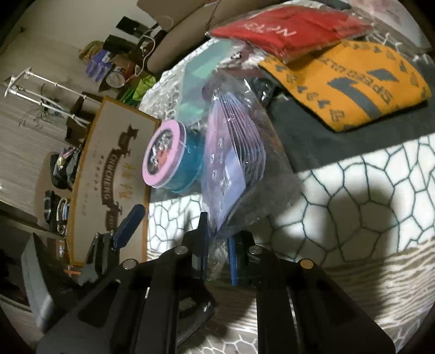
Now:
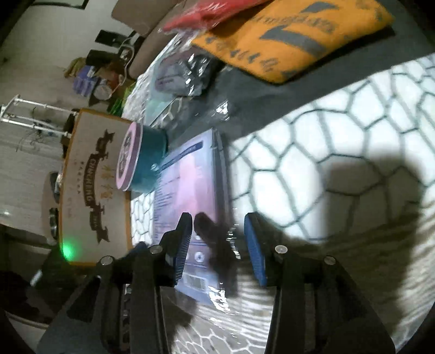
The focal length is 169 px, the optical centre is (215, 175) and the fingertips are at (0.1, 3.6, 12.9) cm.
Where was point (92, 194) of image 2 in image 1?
[110, 192]
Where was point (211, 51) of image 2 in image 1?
[280, 80]
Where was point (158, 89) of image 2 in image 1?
[203, 97]
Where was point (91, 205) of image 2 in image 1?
[108, 204]
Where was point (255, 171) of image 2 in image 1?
[310, 204]
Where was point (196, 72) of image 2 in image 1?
[258, 94]
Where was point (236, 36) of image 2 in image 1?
[304, 72]
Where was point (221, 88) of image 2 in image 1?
[279, 116]
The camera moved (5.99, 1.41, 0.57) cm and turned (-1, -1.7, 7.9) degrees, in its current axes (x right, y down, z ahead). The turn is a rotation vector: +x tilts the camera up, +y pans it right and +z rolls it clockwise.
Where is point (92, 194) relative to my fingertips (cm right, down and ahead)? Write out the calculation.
In image 1: (110, 192)
Lens distortion: too large to triangulate
Estimated depth ≈ 25.1 cm
Right of the camera ≈ -22.8 cm
Down from the camera ≈ 3.4 cm
From the fingertips = (right, down, depth) - fingertips = (-22.8, 3.4, 25.1) - (0.1, 3.6, 12.9) = (-22.9, -0.2, 12.2) cm
If I closed now, would that point be between the fingertips? no
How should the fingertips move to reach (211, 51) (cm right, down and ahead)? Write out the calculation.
In image 1: (280, 80)
Lens distortion: too large to triangulate
Estimated depth ≈ 13.2 cm
Right of the camera ≈ -0.4 cm
Down from the camera ≈ -12.2 cm
From the fingertips = (right, down, depth) - fingertips = (-0.4, -12.2, 13.2) - (0.1, 3.6, 12.9) = (-0.5, -15.8, 0.3) cm
If I closed now, would that point be between the fingertips? no
